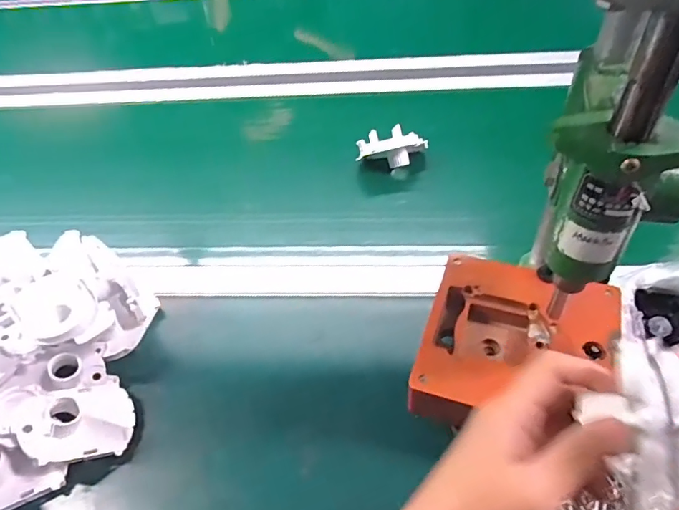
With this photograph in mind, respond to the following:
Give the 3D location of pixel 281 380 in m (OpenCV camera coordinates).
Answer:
(-0.055, 0.121, 0.476)

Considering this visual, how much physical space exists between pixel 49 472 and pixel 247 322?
21.7 centimetres

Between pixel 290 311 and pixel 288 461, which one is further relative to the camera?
pixel 290 311

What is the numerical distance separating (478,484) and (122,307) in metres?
0.405

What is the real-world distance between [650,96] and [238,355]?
0.409m

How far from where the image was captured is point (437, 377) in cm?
39.0

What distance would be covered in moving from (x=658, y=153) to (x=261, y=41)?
1.483m

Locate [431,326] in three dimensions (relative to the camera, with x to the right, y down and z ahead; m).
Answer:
(0.079, 0.061, 0.423)

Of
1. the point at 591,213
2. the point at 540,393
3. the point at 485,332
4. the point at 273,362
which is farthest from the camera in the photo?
the point at 273,362

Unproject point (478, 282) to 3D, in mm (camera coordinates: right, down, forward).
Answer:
(124, 25, 442)

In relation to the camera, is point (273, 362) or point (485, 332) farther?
point (273, 362)

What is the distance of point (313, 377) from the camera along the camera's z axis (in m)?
0.472

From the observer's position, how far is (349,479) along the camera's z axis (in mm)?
405

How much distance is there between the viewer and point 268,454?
16.89 inches

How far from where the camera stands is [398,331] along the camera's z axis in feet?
1.563

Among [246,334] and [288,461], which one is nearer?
[288,461]

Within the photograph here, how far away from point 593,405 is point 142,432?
0.373 metres

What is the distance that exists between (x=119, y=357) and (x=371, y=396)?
0.257 metres

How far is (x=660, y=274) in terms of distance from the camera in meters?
0.443

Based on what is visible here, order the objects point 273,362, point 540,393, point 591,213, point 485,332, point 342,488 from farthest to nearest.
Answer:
point 273,362 > point 485,332 > point 342,488 > point 591,213 > point 540,393

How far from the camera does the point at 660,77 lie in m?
0.229

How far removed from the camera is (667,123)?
259 millimetres

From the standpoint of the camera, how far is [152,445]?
437 mm
